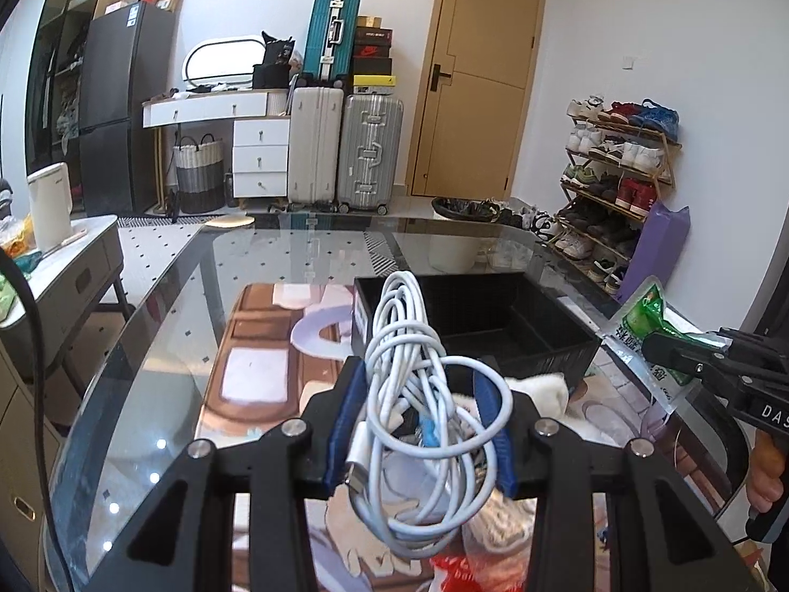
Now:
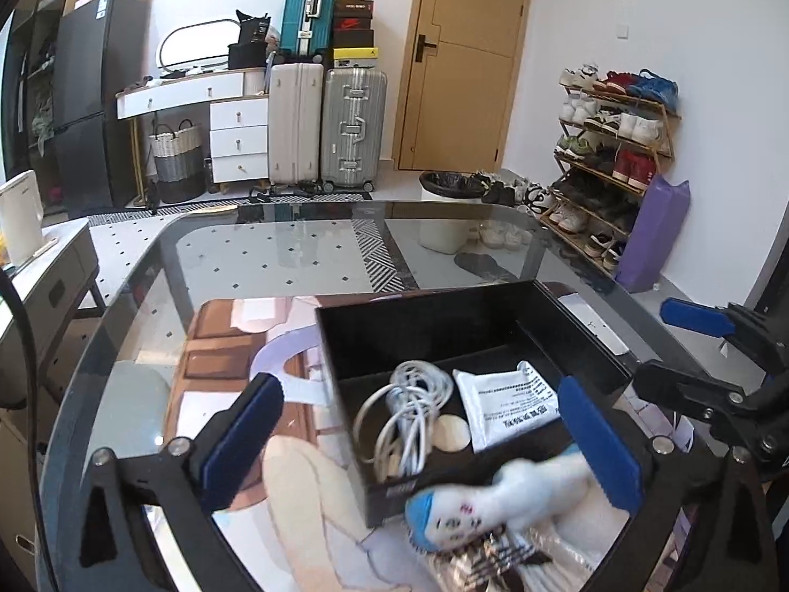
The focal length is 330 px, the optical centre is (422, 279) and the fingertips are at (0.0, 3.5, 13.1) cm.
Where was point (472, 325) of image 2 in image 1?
[475, 307]
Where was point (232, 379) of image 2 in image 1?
[275, 340]
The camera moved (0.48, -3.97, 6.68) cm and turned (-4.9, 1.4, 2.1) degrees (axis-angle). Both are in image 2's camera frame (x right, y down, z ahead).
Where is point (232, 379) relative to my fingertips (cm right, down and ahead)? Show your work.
In image 1: (275, 340)
Lens distortion: too large to triangulate
Depth by eye ≈ 21.6 cm
Right of the camera ≈ -14.7 cm
Down from the camera ≈ 7.8 cm
From the fingertips = (right, down, depth) − fingertips = (-14.7, 7.8, 21.6) − (0.0, 3.5, 13.1) = (-14.7, 4.3, 8.5) cm
Would closing now pinch that exact spot? no
